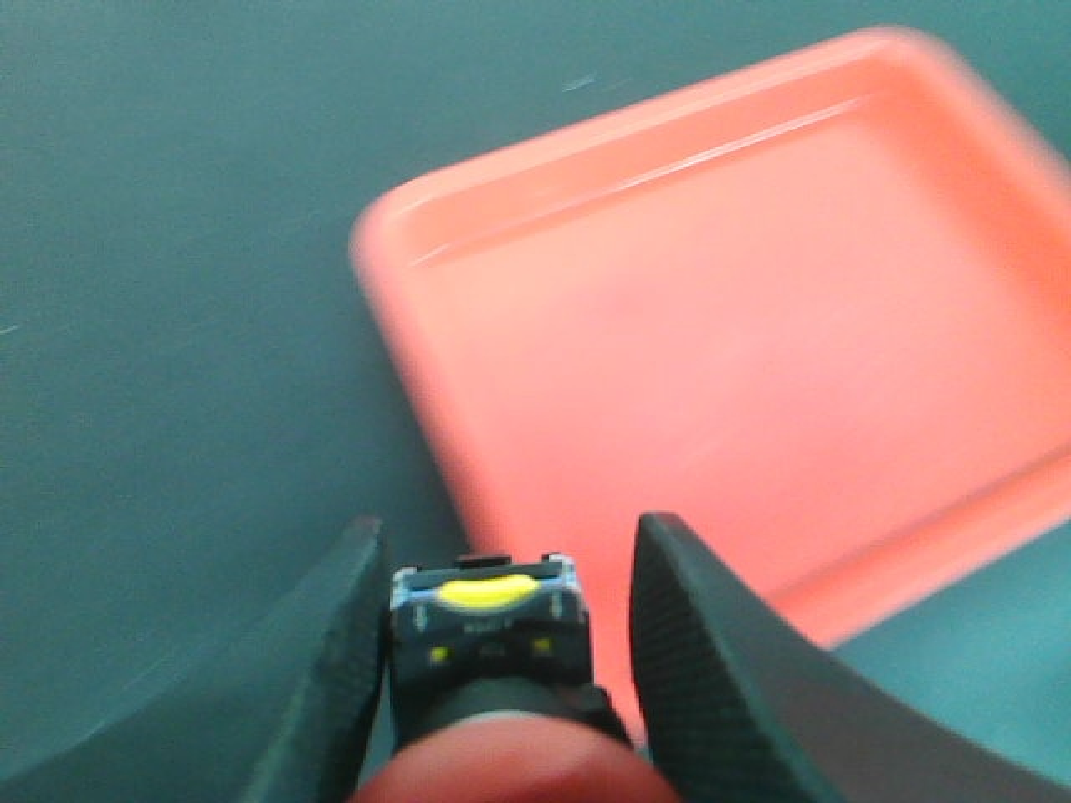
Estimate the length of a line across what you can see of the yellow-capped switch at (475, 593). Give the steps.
True span ≈ 1.4 cm
Opposite edges: (437, 597), (537, 588)
Span in pixels = √((537 - 437)² + (597 - 588)²) = 100 px
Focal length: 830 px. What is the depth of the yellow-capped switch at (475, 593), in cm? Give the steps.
Depth = focal length · true span / span in pixels = 830 · 1.4 / 100 = 11.6 cm
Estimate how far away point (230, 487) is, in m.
0.359
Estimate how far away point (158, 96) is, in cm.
46.5
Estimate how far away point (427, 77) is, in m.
0.489
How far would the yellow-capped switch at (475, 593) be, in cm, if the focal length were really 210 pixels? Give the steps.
Depth = focal length · true span / span in pixels = 210 · 1.4 / 100 = 2.9 cm
